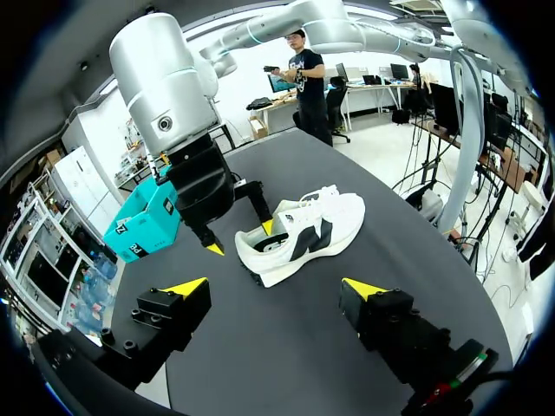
**Question:** Depth comparison between the sneaker @ (303,231) and point (364,113): which is farther?
**Answer:** point (364,113)

**Question:** quick q: the teal box @ (143,226) under 30 in from the cam?
**Answer:** yes

**Question:** Depth ordering question: point (267,92) in front of point (335,205) relative to the camera?
**Answer:** no

**Question:** Can you estimate how far the teal box @ (143,226) is from the sneaker @ (303,231)?
**Answer:** 19.7 in

**Question:** How distant is point (335,205) from point (119,220)?
**Answer:** 32.5 in

